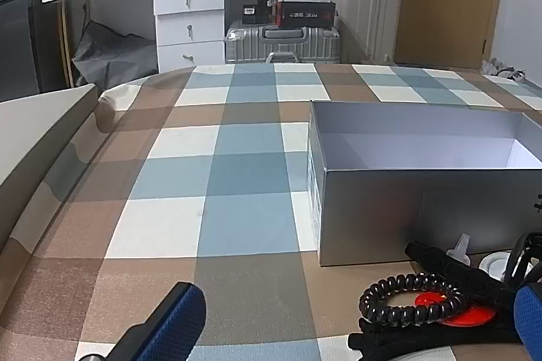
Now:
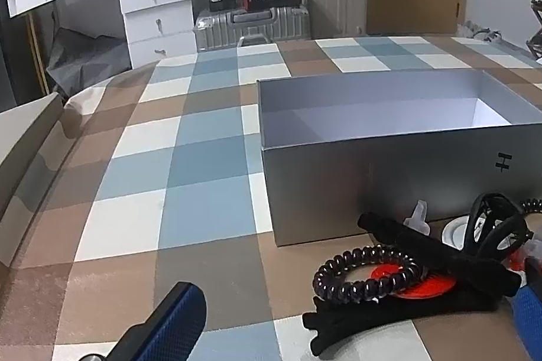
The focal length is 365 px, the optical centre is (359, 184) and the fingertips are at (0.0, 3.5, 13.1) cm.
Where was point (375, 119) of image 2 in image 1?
[417, 151]
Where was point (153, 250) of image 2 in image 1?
[192, 257]
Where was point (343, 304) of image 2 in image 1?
[390, 327]
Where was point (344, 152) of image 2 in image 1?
[399, 181]
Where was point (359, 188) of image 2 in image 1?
[408, 217]
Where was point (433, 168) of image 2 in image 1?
[477, 203]
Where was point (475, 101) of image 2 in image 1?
[512, 142]
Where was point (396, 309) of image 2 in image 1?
[438, 336]
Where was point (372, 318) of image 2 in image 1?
[415, 342]
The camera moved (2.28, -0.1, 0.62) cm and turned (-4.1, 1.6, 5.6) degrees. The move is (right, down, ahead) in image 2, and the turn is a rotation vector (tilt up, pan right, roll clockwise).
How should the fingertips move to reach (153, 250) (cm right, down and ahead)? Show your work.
Same point in image 1: (192, 257)
Lens distortion: too large to triangulate
Estimated depth: about 19.4 cm
Right of the camera: about -12.5 cm
Down from the camera: about 4.1 cm
From the fingertips = (right, down, depth) - fingertips = (-12.5, 4.1, 19.4) - (0.0, 3.5, 13.1) = (-12.5, 0.6, 6.3) cm
Would the fingertips close on that exact spot? no
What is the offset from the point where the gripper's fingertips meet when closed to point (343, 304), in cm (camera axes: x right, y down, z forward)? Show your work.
Same point in image 1: (390, 327)
Lens distortion: small
With the camera's turn undone = (390, 327) rotated by (4.1, -1.6, -5.6) degrees = (391, 294)
Parallax in x = 391 - 343 = 48 px
Pixels from centre = 391 - 359 = 32 px
Depth = (focal length * move right - pixels from centre * move ahead) / parallax = (365 * 2.28 - 32 * 0.62) / 48 = (832.2 - 19.84) / 48 = 812.36 / 48 = 16.9 cm
Right of the camera: about -0.7 cm
Down from the camera: about 5.8 cm
From the fingertips = (right, down, depth) - fingertips = (-0.7, 5.8, 16.9) - (0.0, 3.5, 13.1) = (-0.7, 2.3, 3.8) cm
Would the fingertips close on that exact spot? no
